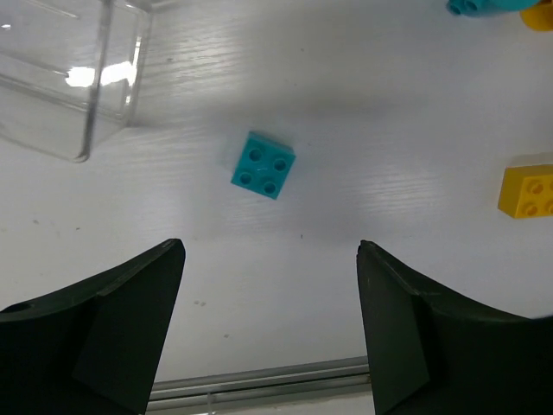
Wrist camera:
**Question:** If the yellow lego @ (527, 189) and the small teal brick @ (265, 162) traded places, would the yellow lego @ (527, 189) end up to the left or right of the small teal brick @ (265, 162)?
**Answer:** left

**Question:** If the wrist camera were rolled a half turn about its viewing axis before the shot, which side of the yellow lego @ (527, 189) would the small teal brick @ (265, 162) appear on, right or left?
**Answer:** right

